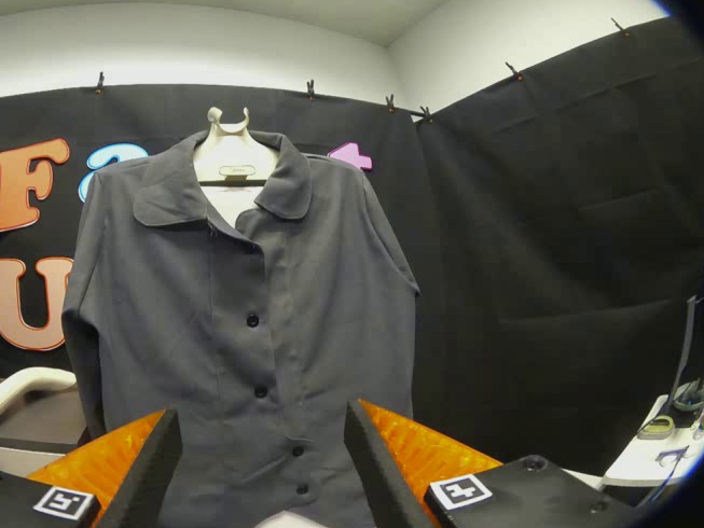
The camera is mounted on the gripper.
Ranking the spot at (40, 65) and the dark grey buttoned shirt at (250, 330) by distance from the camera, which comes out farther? spot at (40, 65)
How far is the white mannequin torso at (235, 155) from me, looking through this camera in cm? 45.8
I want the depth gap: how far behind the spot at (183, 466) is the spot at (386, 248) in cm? 17.4
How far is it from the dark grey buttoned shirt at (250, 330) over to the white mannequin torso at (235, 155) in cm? 27.9
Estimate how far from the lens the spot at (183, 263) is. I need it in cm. 37.1
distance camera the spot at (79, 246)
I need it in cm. 30.9
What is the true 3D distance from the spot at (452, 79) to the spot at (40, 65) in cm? 221.2
